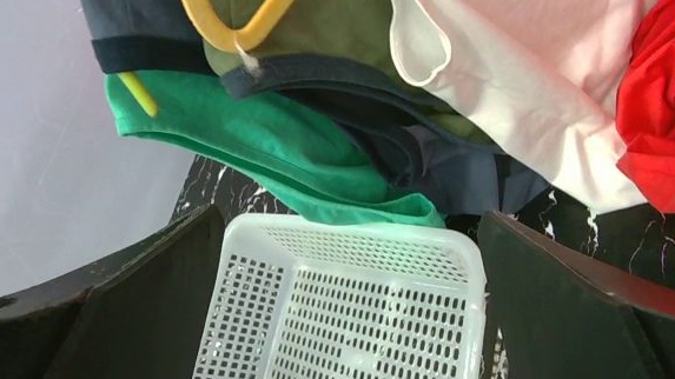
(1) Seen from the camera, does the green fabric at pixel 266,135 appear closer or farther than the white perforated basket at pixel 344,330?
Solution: closer
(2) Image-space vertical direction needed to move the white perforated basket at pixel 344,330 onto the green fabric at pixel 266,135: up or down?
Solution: up
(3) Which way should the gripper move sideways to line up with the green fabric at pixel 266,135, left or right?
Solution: left
